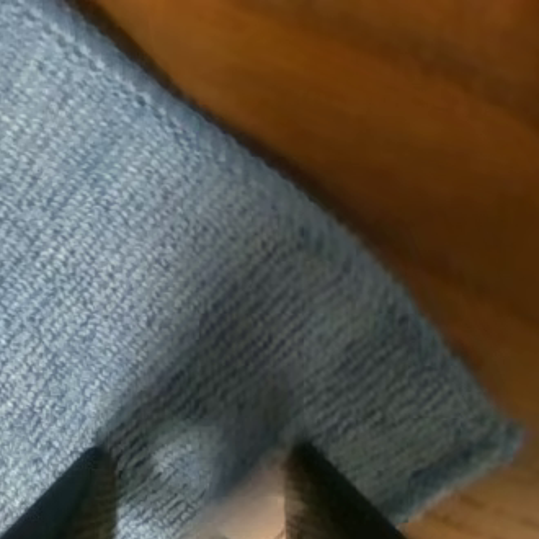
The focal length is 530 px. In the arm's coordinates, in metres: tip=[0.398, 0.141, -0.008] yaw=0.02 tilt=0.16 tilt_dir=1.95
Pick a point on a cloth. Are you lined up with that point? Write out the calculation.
Cloth: pixel (8, 276)
Spot straight below the gripper: (194, 473)
Offset right in the picture ≈ -0.031 m
Offset up in the picture ≈ 0.038 m
Picture right, in the arm's axes = (cos(yaw), sin(yaw)) = (cos(0.02), sin(0.02)) = (1.000, 0.020)
Picture up, in the arm's axes = (-sin(yaw), cos(yaw)) = (-0.020, 1.000)
Move = offset right × picture right + offset up × picture up = -0.031 × (1.000, 0.020) + 0.038 × (-0.020, 1.000) = (-0.032, 0.037) m
New position = tip + move = (0.398, 0.141) + (-0.032, 0.037) = (0.366, 0.178) m
Length of the move = √((-0.032)² + 0.037²) = 0.049 m
Lined up (within 0.02 m)? 0.049 ≥ 0.02, so no
